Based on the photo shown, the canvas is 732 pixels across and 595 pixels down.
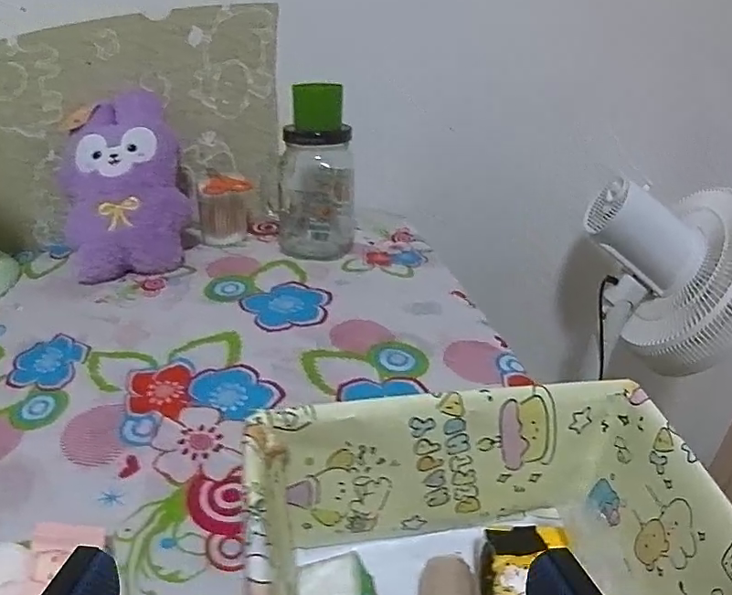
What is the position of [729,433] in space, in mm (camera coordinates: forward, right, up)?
(1115, 877, -278)

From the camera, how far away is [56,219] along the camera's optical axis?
2.111 ft

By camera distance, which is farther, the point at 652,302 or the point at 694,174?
the point at 694,174

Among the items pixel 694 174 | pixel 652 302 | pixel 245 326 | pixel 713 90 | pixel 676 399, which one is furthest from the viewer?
pixel 676 399

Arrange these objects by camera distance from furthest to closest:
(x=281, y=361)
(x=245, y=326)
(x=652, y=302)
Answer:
(x=652, y=302), (x=245, y=326), (x=281, y=361)

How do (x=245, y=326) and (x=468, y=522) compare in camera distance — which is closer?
(x=468, y=522)

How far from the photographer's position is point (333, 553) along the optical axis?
0.842 ft

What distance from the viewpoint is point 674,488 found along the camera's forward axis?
0.215m

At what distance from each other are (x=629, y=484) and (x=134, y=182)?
0.519m

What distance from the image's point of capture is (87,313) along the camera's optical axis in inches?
19.38

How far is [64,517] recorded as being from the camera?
278 mm

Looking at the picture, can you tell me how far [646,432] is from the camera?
242 millimetres

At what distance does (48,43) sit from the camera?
0.545 metres

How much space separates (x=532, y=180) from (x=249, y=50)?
0.422m

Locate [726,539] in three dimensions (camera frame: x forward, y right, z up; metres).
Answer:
(0.179, 0.150, -0.089)

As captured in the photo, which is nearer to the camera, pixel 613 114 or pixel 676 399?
pixel 613 114

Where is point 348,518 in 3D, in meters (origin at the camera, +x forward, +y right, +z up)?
(0.253, -0.007, -0.104)

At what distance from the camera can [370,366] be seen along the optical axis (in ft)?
1.410

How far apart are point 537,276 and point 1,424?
0.753 metres

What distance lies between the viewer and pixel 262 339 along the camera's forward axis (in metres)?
0.459

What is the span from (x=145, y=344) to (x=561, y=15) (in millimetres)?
665

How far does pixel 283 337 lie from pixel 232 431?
0.120 metres

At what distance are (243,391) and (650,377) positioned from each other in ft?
2.970
